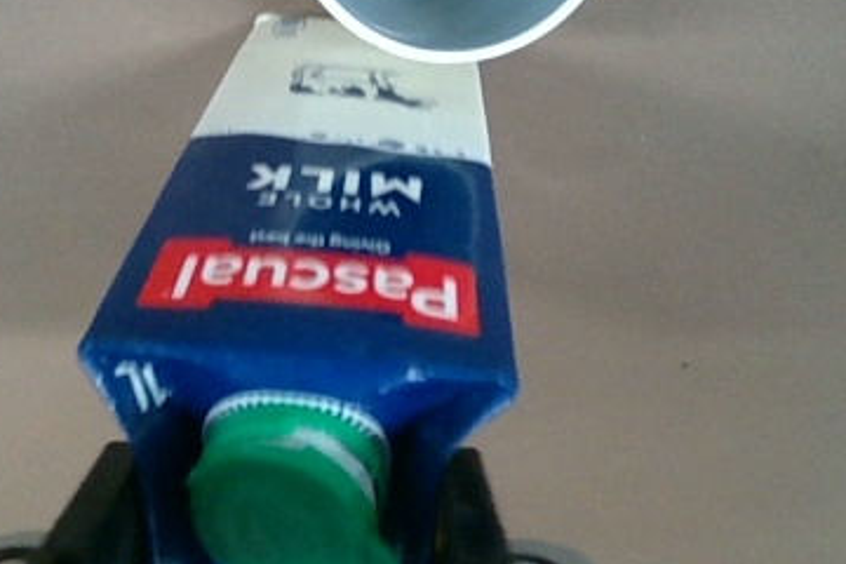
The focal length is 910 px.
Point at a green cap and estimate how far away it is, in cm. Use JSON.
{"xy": [290, 475], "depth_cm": 12.8}
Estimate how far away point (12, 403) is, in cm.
37.2
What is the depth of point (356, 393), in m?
0.14
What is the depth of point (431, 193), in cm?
17.9
